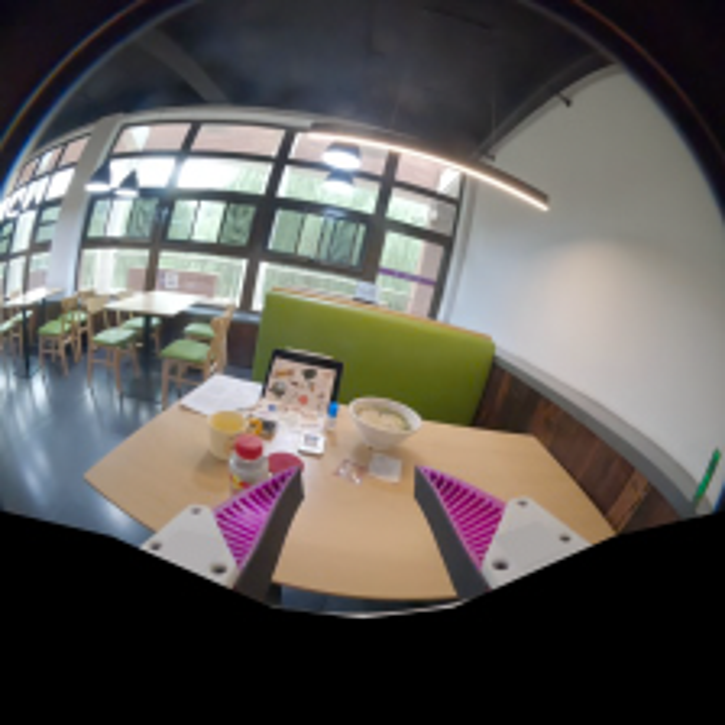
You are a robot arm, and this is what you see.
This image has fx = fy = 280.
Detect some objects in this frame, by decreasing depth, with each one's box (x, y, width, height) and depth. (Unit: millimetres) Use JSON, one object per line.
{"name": "wooden chair", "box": [184, 304, 52, 39], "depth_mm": 2376}
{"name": "wooden chair", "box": [159, 317, 71, 91], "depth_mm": 1964}
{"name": "green bench seat", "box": [252, 288, 243, 136], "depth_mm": 1526}
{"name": "white paper sheet", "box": [181, 375, 81, 39], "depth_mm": 825}
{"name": "white bowl", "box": [350, 398, 71, 52], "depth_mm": 709}
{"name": "small clear plastic packet", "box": [333, 460, 33, 25], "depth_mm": 626}
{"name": "red round lid", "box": [269, 453, 35, 23], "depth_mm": 586}
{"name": "yellow cup", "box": [207, 411, 39, 49], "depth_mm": 586}

